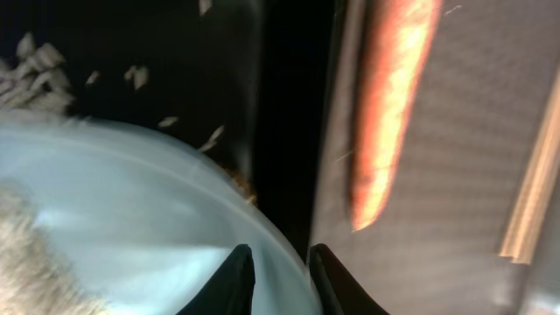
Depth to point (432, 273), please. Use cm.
Looking through the camera, point (432, 273) is about 22.3 cm away.
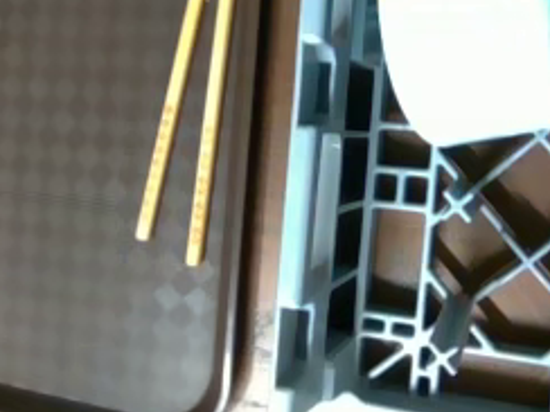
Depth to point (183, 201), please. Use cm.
Looking through the camera, point (183, 201) is about 38.2 cm away.
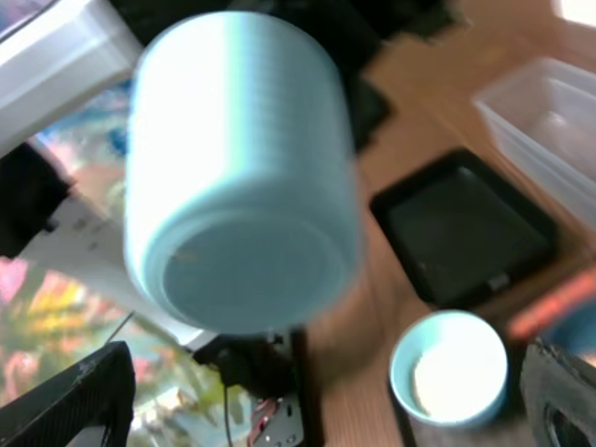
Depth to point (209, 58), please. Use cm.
Looking through the camera, point (209, 58) is about 12.5 cm away.
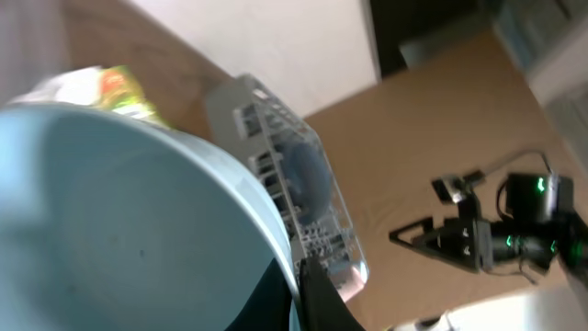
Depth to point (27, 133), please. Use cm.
Looking through the camera, point (27, 133) is about 10.0 cm away.
